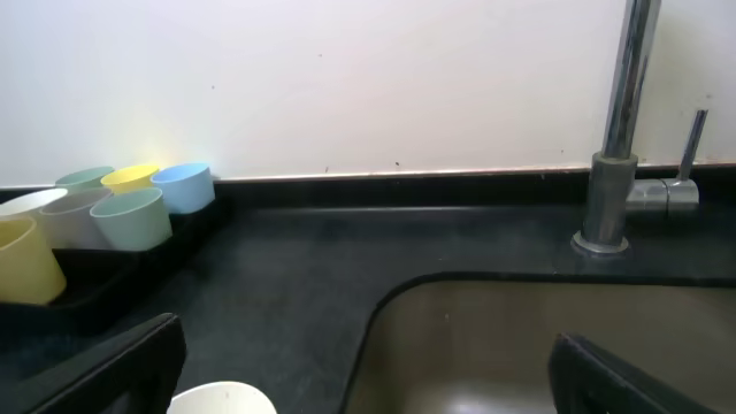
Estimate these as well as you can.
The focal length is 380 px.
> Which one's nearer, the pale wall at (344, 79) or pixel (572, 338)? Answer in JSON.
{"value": "pixel (572, 338)"}
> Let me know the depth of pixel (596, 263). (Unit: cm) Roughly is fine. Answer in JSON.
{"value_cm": 36}
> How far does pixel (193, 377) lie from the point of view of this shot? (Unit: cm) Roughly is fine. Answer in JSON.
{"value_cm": 30}
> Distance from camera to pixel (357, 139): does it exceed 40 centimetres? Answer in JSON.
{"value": true}
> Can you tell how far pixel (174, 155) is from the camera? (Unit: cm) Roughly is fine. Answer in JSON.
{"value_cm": 57}
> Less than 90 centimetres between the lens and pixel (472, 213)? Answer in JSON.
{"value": true}
